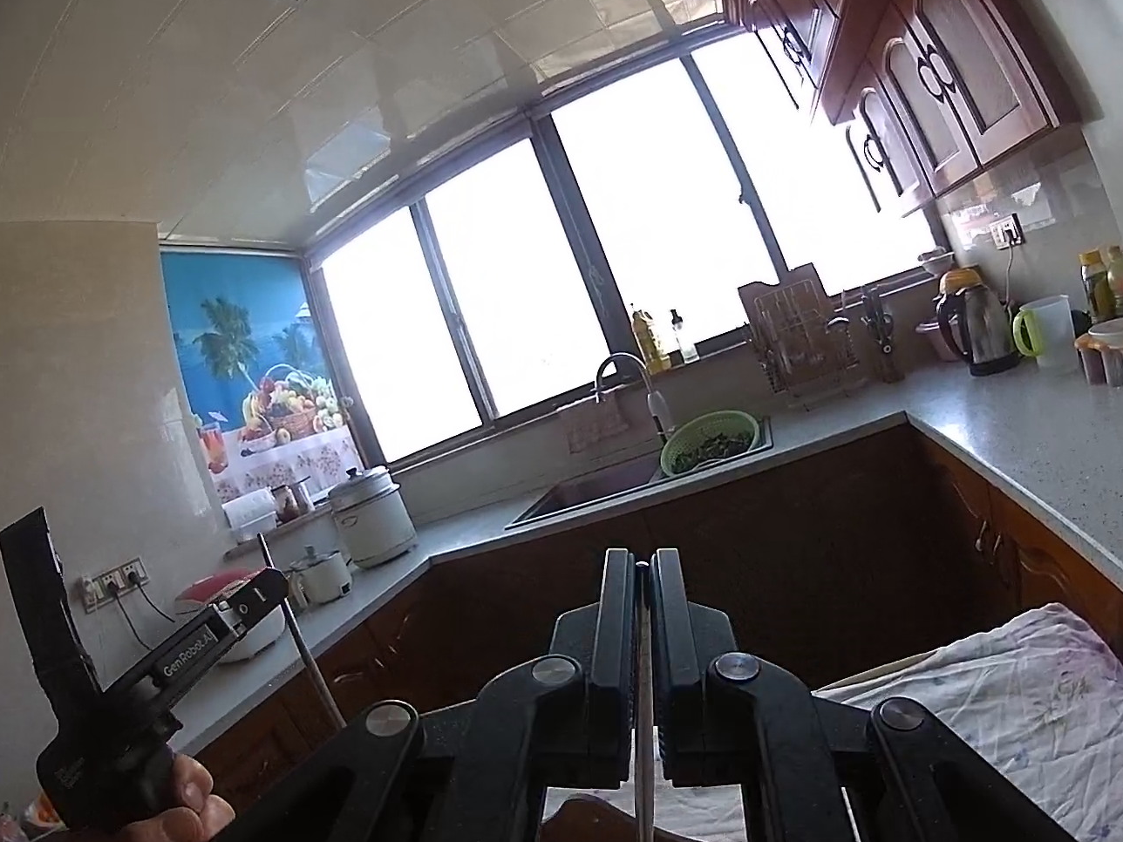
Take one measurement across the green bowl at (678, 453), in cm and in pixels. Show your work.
Physical size ≈ 31.4 cm
Opposite edges: (661, 457), (757, 421)
Size in the image = √((757 - 661)² + (457 - 421)²) = 103 px
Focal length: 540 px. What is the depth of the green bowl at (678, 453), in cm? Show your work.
Distance = focal length × physical size / size in the image = 540 × 31.4 / 103 = 164.6 cm
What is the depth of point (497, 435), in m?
2.075
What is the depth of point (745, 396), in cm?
177.9
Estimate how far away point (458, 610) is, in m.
1.572
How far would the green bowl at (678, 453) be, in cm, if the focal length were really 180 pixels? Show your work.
Distance = focal length × physical size / size in the image = 180 × 31.4 / 103 = 54.9 cm
